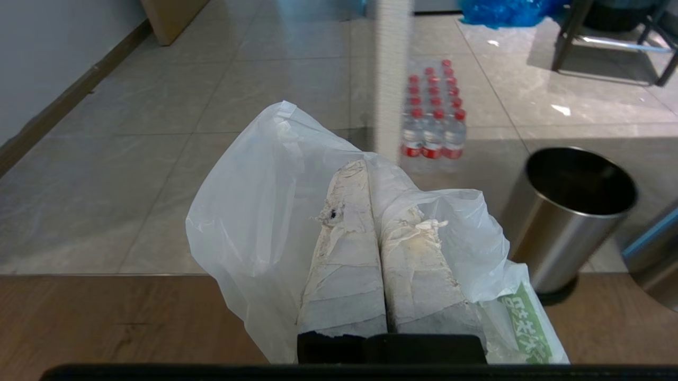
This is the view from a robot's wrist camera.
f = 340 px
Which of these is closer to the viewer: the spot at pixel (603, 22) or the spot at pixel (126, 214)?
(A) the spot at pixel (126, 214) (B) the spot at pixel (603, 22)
(A) the spot at pixel (126, 214)

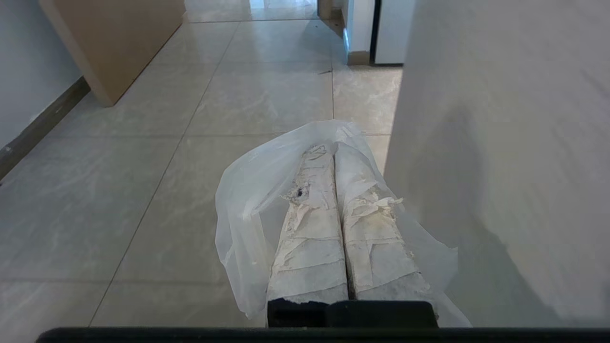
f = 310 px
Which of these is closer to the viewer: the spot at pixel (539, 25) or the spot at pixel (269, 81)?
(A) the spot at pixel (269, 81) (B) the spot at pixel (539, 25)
(B) the spot at pixel (539, 25)

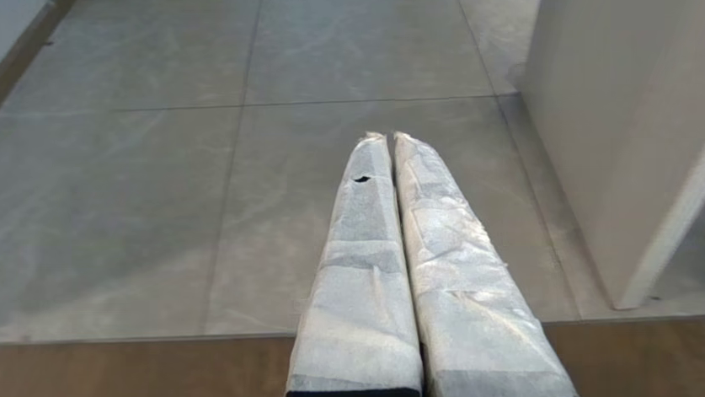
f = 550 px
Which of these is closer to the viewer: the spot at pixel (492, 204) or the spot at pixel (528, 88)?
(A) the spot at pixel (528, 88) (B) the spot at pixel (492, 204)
(B) the spot at pixel (492, 204)

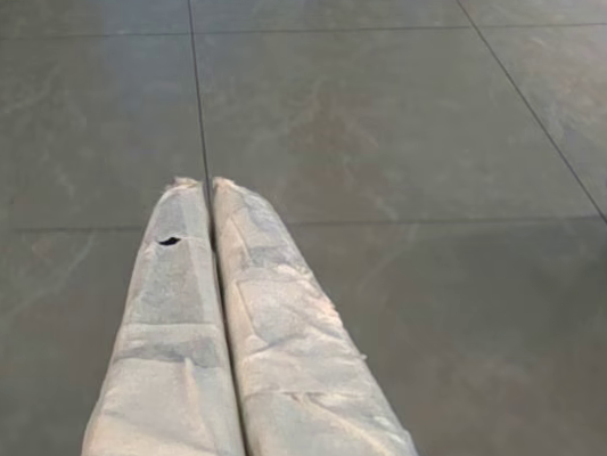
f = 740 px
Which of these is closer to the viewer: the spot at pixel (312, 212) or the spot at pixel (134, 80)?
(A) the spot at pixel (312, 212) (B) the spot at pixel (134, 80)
(A) the spot at pixel (312, 212)

